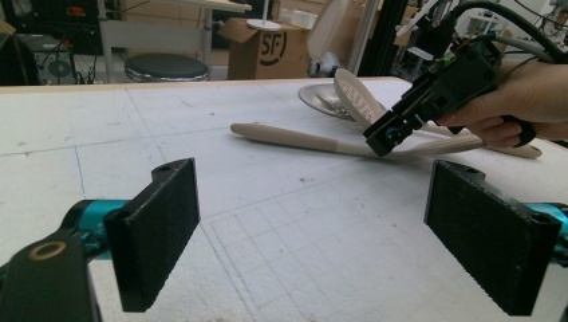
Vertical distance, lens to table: 0.158m
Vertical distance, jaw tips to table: 0.094m
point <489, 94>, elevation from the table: 0.105m
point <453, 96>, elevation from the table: 0.097m
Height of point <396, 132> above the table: 0.050m
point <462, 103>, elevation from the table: 0.093m
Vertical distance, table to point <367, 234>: 0.000m
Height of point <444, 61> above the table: 0.122m
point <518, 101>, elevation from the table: 0.107m
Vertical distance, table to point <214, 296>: 0.000m
